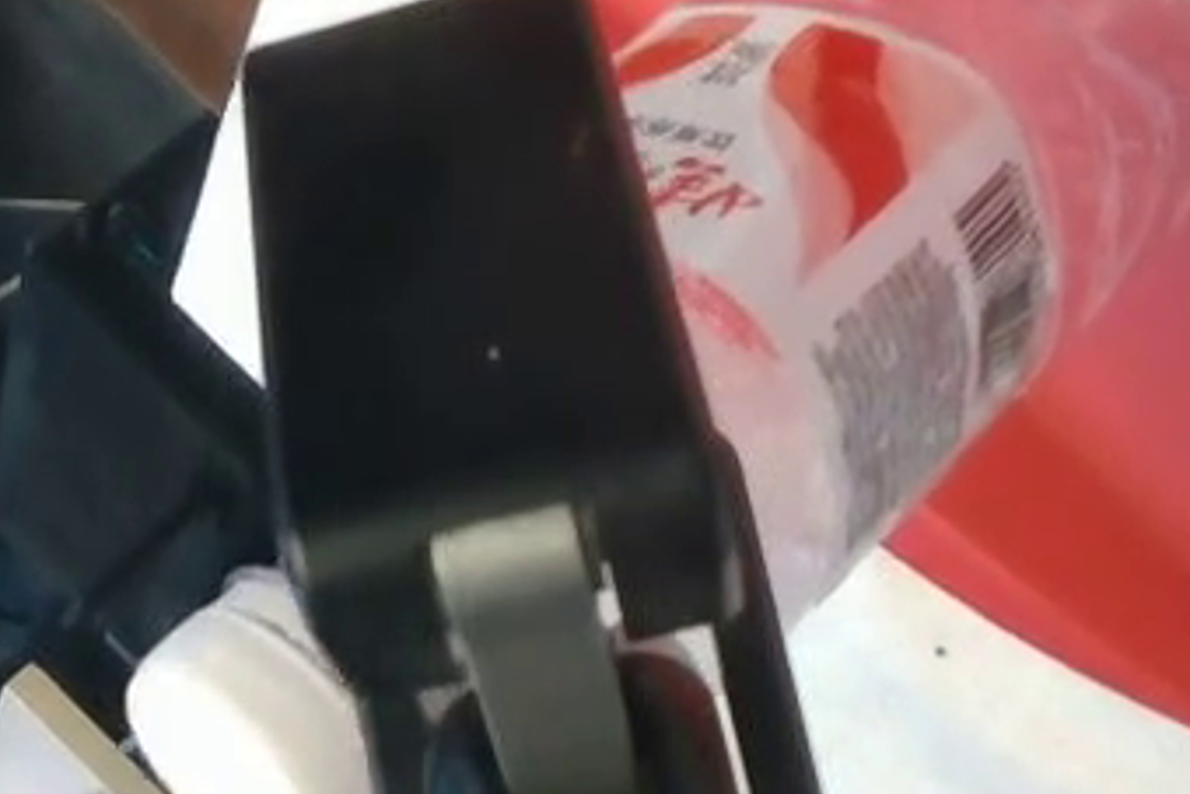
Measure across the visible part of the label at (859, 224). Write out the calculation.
True size ~ 6.4 cm
Endpoints: (708, 9), (992, 412)
Size in pixels = sqrt((992 - 708)**2 + (412 - 9)**2) = 493 px
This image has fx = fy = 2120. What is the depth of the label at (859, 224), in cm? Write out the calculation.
Depth = focal length * true size / size in pixels = 2120 * 6.4 / 493 = 27.5 cm
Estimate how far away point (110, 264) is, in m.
1.44
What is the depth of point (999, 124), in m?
0.26
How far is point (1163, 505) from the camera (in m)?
0.43
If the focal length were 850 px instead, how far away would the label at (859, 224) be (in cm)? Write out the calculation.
Depth = focal length * true size / size in pixels = 850 * 6.4 / 493 = 11.0 cm
